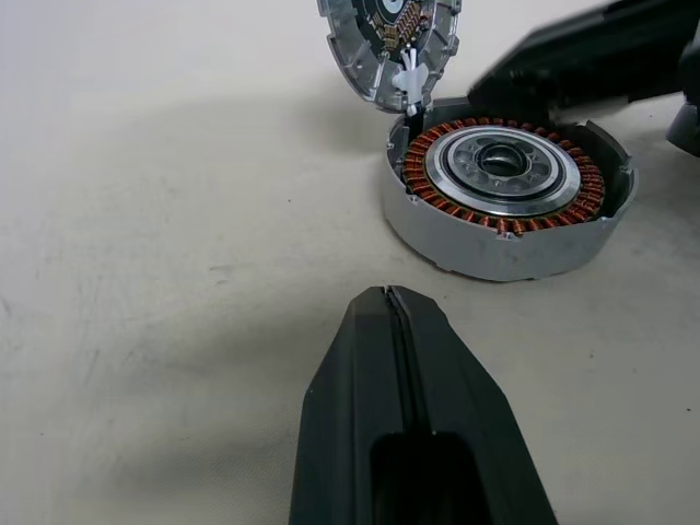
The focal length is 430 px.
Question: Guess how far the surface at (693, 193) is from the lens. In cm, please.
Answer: The surface at (693, 193) sits about 19cm away.

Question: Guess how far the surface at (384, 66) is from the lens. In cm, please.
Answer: The surface at (384, 66) sits about 17cm away.

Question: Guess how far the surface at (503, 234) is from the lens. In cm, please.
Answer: The surface at (503, 234) sits about 14cm away.

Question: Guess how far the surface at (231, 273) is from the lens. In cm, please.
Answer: The surface at (231, 273) sits about 16cm away.

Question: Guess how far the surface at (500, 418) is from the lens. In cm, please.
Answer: The surface at (500, 418) sits about 6cm away.

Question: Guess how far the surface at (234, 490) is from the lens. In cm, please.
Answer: The surface at (234, 490) sits about 11cm away.

